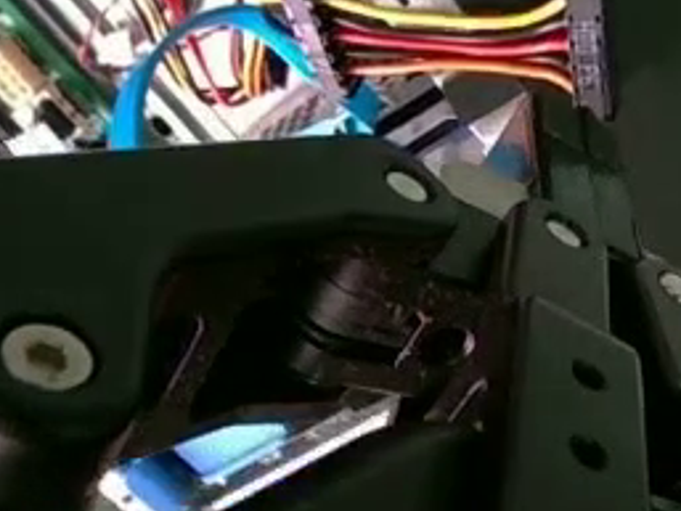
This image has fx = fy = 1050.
Q: distance from camera to the spot at pixel (35,393) in centimeters? Roughly is fine. Say it as you would aloud.
A: Seven centimetres.
Q: distance from camera to the spot at pixel (41,125) in centimeters? Roughly is fine. Say it as you would aloud.
A: Thirty-six centimetres.
Q: distance from camera to the spot at pixel (292,234) in centimeters? Roughly is fine. Say it as you would aloud.
A: Ten centimetres.
